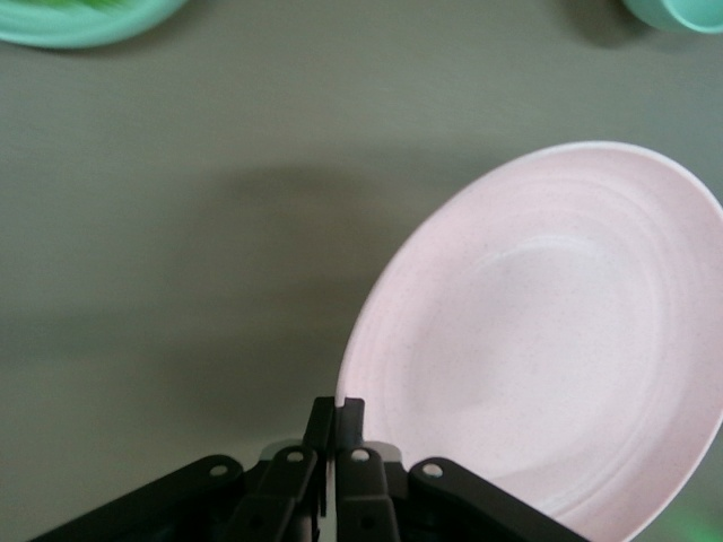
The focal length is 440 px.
Which of point (x=290, y=130) or the pink plate @ (x=552, y=339) is the shorter distance from the camera? -> the pink plate @ (x=552, y=339)
How much distance separates the camera from point (x=459, y=305)? -> 7.3 inches
Which is farther from the spot the photo was taken from, point (x=618, y=233) or point (x=284, y=436)? -> point (x=284, y=436)
how far between the pink plate @ (x=552, y=339) and point (x=284, y=436) -> 9.1 inches
What is the depth value of point (x=630, y=191)? -> 6.8 inches
Work out how far point (x=638, y=522) is from the camera's viewpoint. -> 8.2 inches
what depth is point (x=259, y=38) at -> 10.5 inches
